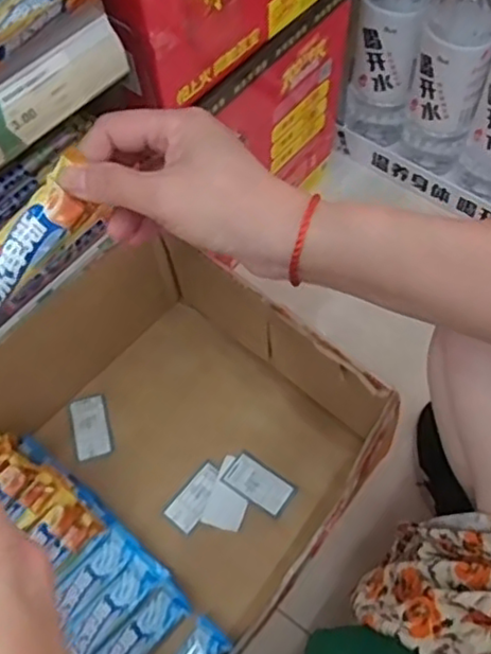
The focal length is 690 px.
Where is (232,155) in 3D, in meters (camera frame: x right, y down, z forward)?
(-0.005, -0.083, 0.328)

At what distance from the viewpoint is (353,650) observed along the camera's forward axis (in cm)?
47.9

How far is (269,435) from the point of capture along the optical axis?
26.56 inches

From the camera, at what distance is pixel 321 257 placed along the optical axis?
322 mm

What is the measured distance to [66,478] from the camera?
25.43 inches

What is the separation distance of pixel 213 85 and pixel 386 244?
1.109 ft

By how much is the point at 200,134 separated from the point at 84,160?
6.2cm

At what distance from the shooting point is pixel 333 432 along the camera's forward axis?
0.669 metres

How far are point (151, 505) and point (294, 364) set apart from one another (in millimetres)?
182

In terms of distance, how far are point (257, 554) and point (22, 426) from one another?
9.88 inches

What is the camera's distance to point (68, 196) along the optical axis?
34.9cm

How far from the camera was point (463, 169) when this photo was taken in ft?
2.966

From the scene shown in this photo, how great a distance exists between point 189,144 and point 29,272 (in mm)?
98

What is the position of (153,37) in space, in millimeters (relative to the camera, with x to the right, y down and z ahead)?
(-65, -214, 504)

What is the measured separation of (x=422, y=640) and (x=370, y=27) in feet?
2.167

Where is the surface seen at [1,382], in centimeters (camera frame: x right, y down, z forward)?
(-21.4, 4.7, 65.3)

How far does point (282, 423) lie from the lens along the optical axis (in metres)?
0.680

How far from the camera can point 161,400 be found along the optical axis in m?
0.703
